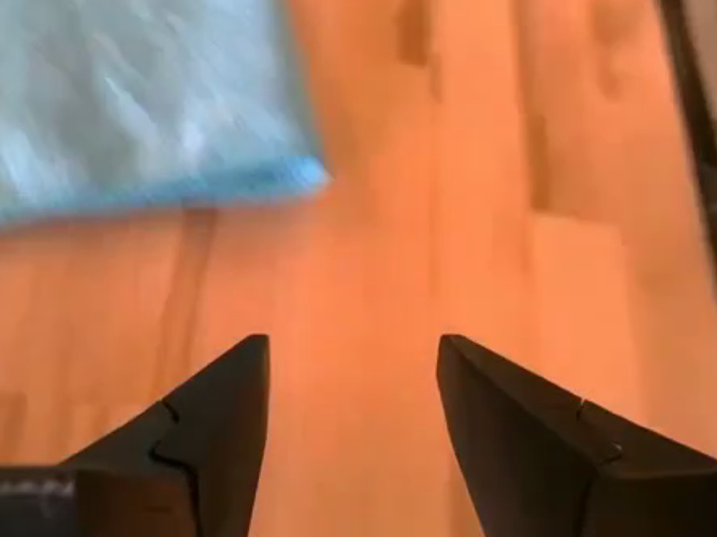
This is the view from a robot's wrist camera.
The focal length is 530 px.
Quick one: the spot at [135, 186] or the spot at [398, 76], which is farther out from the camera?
I'd go with the spot at [398, 76].

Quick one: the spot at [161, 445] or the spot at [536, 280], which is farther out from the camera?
I'd go with the spot at [536, 280].

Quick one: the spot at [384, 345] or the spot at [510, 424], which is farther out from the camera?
I'd go with the spot at [384, 345].

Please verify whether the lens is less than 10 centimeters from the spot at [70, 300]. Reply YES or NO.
NO

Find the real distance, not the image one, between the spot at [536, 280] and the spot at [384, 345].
Roughly 7.1 centimeters in a straight line.

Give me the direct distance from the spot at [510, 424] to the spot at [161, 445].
Roughly 4.9 centimeters.

